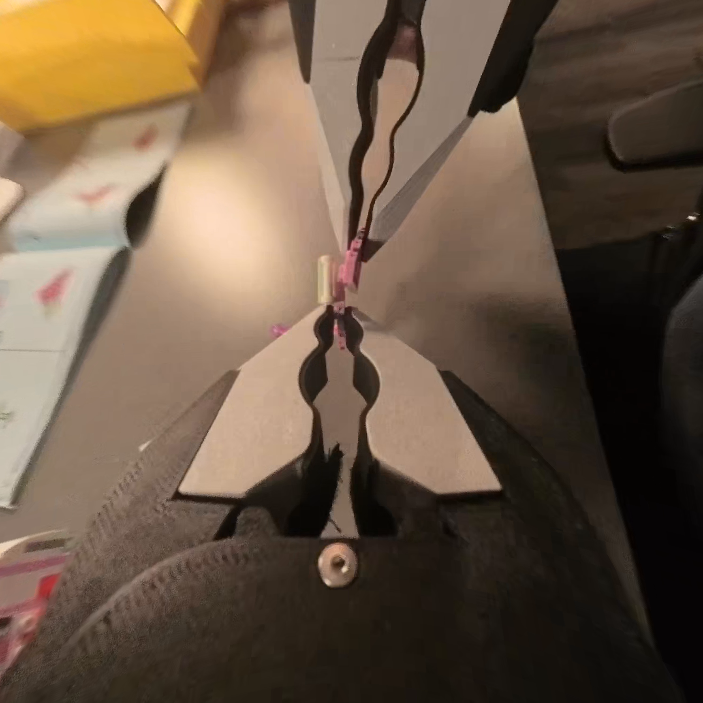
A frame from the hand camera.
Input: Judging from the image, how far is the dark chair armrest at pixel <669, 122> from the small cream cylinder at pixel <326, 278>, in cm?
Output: 38.4 cm
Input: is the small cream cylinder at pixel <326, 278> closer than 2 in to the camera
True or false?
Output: False
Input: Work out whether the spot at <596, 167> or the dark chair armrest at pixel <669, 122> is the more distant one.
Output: The spot at <596, 167>
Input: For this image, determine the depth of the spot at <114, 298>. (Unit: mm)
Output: 247 mm
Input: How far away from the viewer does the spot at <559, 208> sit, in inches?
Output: 38.5 in
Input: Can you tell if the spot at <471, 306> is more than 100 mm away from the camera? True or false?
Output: True
